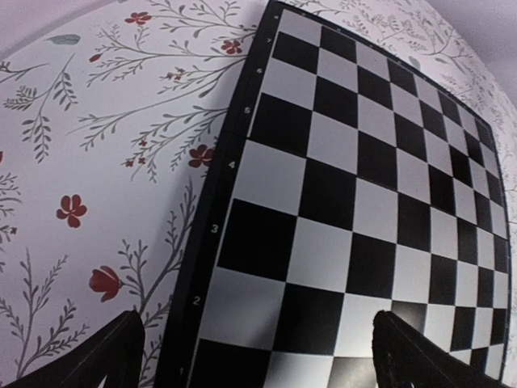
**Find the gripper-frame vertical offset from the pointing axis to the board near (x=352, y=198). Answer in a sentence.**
The TCP, moving up or down in the tool frame to center on the board, needs to go 2.3 cm up.

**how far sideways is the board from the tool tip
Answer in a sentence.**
The off-center distance of the board from the gripper centerline is 5.1 cm right.

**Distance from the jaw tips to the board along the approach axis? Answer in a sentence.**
The forward distance from the fingertips along the approach axis to the board is 6.4 cm.

